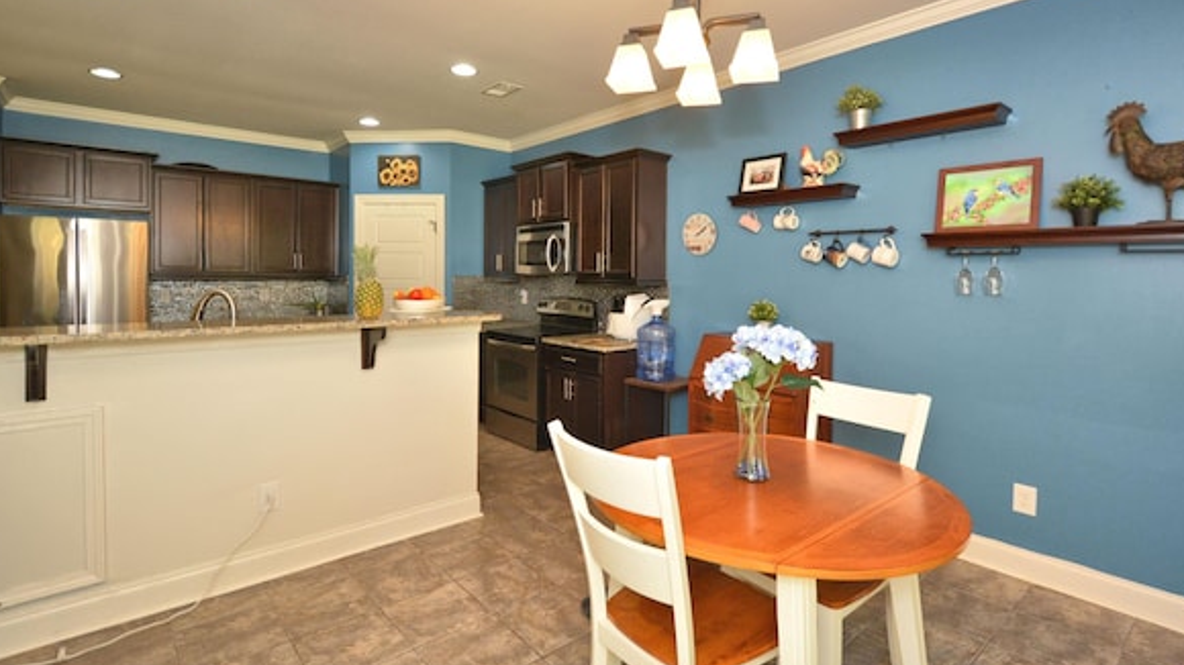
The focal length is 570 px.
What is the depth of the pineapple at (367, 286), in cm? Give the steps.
Edges: (368, 244), (369, 320)
Physical size ~ 35.4 cm
Size in the image = sqrt((369 - 368)**2 + (320 - 244)**2) = 76 px
Distance = focal length * physical size / size in the image = 570 * 35.4 / 76 = 265.5 cm
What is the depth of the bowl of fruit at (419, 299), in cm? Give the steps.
Edges: (392, 304), (444, 299)
Physical size ~ 26.1 cm
Size in the image = sqrt((444 - 392)**2 + (304 - 299)**2) = 52 px
Distance = focal length * physical size / size in the image = 570 * 26.1 / 52 = 286.1 cm
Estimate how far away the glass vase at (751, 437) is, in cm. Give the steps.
Edges: (752, 402), (753, 482)
Physical size ~ 22.3 cm
Size in the image = sqrt((753 - 752)**2 + (482 - 402)**2) = 80 px
Distance = focal length * physical size / size in the image = 570 * 22.3 / 80 = 158.9 cm
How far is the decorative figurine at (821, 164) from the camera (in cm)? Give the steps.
Edges: (798, 160), (843, 160)
Physical size ~ 24.8 cm
Size in the image = 843 - 798 = 45 px
Distance = focal length * physical size / size in the image = 570 * 24.8 / 45 = 314.1 cm
